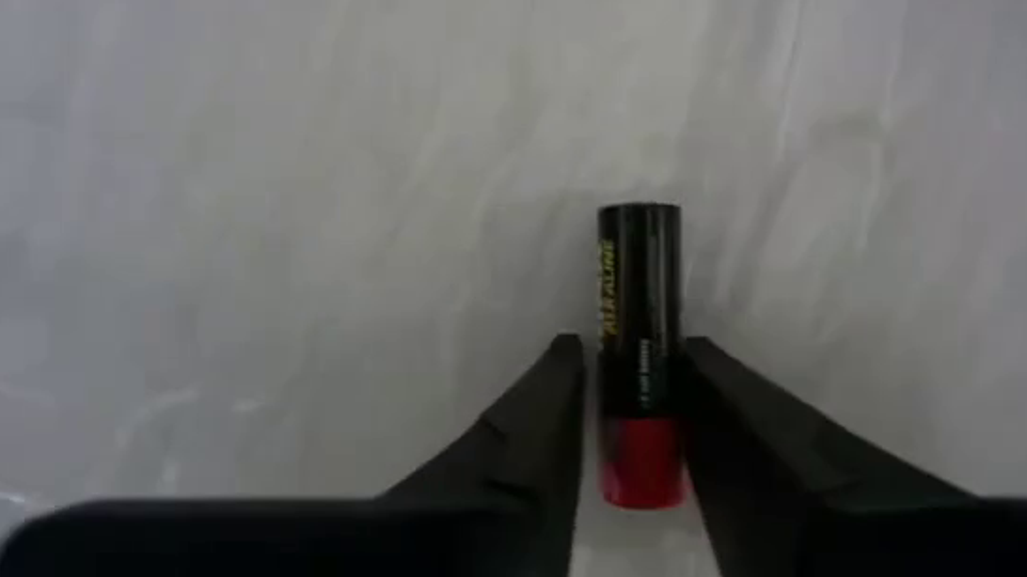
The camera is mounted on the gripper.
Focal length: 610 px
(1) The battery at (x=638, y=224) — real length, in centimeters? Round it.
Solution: 5cm
